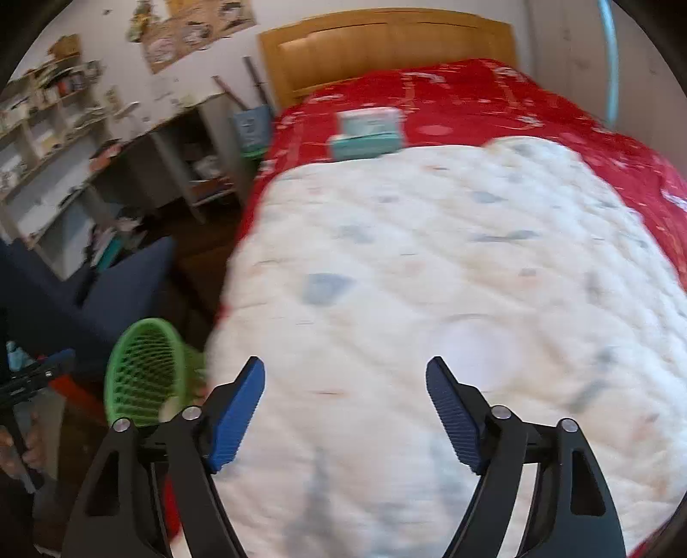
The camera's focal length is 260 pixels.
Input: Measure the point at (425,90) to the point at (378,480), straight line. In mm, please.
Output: Approx. 1413 mm
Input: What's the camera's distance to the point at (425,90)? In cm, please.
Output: Approx. 95 cm
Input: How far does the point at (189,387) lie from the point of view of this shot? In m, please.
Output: Approx. 0.34 m
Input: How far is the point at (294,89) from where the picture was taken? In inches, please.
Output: Approx. 50 in
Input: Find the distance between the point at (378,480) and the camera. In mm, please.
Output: Approx. 145 mm
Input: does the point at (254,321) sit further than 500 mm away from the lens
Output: No
